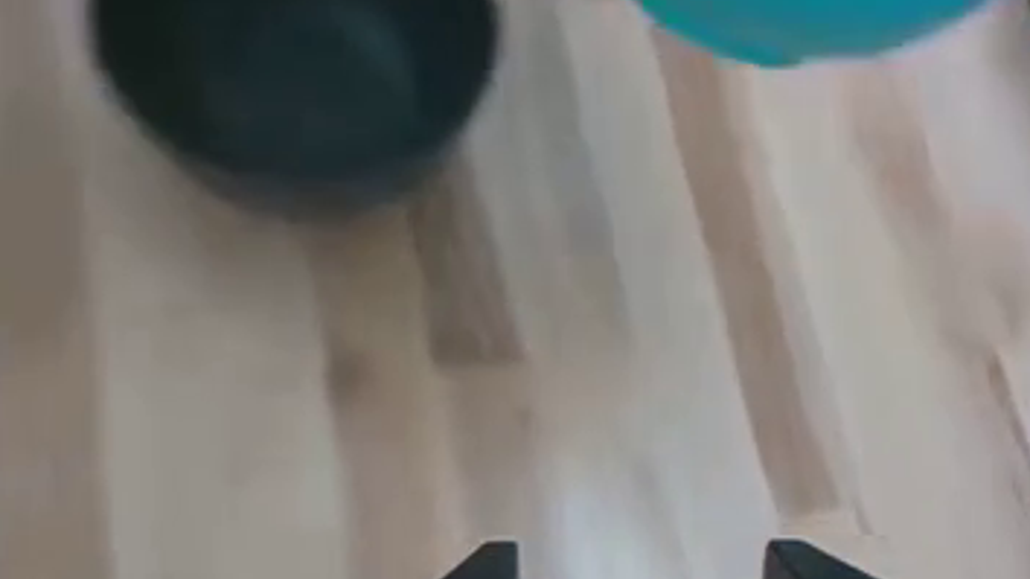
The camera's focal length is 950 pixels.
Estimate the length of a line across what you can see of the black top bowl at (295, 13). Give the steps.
Actual size ≈ 14.4 cm
Edge pixels: (97, 48), (493, 48)
Size in the image = 493 − 97 = 396 px
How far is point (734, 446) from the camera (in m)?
0.41
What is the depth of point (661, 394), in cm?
41.0
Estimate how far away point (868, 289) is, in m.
0.44
